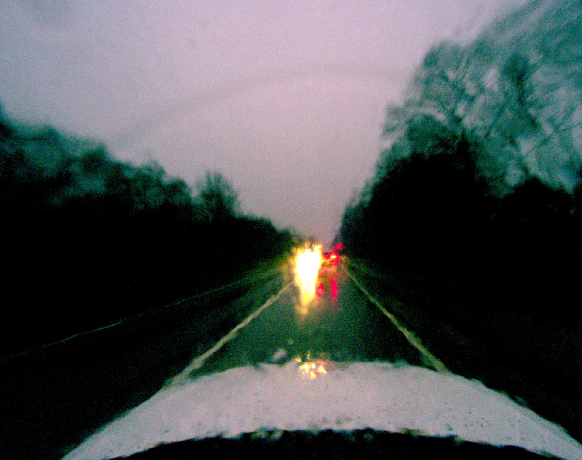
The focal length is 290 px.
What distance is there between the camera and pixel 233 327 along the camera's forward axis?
6223 millimetres

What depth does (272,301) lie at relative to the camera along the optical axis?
951 cm

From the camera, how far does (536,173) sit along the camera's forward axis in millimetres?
21030

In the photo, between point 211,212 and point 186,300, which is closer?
point 186,300

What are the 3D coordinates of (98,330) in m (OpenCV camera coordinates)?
(-4.18, 2.22, 6.82)

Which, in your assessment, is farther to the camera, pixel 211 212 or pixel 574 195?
pixel 211 212

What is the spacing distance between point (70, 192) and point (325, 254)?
17455 mm

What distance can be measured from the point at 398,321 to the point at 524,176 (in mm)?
23306

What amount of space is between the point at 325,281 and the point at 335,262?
5.27ft

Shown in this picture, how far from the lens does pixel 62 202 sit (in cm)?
2093

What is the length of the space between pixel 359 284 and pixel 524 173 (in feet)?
74.1

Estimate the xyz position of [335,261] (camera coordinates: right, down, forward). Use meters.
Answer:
(3.35, 2.34, 21.25)

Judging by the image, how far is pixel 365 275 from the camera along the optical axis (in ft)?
58.5

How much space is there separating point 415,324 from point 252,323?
3.66 meters

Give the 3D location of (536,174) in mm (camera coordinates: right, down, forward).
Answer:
(18836, -4185, 21046)

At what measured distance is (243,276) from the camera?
21.1 m

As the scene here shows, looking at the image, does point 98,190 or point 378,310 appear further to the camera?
point 98,190

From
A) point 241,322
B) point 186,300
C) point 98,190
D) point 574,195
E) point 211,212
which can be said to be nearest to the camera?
point 241,322

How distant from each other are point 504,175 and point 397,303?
62.1 ft

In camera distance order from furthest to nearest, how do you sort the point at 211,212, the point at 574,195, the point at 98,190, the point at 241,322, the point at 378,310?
the point at 211,212, the point at 98,190, the point at 574,195, the point at 378,310, the point at 241,322

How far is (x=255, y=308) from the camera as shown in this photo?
772cm

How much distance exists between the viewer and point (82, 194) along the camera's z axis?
2131 cm

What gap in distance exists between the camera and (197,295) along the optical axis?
12.1 m
